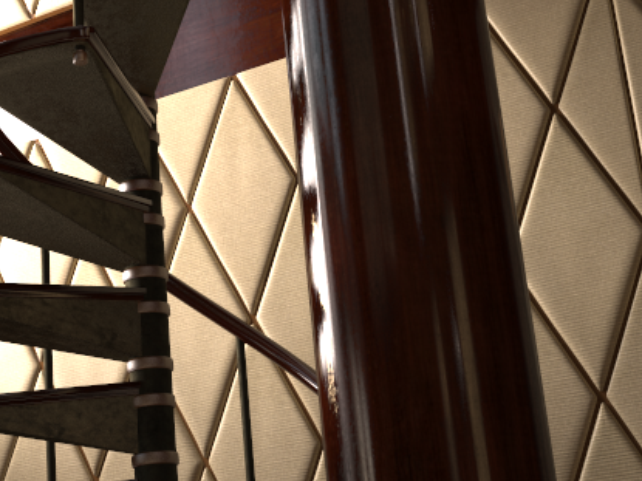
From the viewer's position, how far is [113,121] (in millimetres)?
2385

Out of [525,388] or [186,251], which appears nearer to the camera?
[525,388]

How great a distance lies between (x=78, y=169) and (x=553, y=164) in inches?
48.6

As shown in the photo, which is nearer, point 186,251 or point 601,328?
point 601,328

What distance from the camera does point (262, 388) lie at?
300cm

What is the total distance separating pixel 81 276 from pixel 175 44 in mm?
633

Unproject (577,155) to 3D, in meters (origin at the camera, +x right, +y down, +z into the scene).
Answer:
(0.51, -0.17, 2.74)

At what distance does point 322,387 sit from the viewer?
6.19 feet

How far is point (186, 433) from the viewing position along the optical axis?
10.1 feet

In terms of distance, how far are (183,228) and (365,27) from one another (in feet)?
4.45

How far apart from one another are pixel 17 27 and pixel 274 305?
1170mm

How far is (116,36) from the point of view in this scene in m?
2.44

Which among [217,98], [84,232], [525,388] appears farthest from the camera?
[217,98]

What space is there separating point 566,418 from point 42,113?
1.14m

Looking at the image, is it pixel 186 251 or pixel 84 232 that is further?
pixel 186 251

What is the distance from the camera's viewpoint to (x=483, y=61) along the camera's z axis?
1973mm

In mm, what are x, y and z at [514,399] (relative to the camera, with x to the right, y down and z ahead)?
(250, 206, 1806)

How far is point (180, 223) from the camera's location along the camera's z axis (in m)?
3.20

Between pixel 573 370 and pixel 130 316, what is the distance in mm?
855

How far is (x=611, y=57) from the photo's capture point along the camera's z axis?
275 centimetres

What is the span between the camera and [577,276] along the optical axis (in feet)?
8.84

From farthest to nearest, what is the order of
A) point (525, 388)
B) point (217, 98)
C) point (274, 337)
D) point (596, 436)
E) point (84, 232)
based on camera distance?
point (217, 98) → point (274, 337) → point (596, 436) → point (84, 232) → point (525, 388)

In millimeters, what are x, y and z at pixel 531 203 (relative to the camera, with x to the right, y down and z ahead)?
(422, -76, 2772)
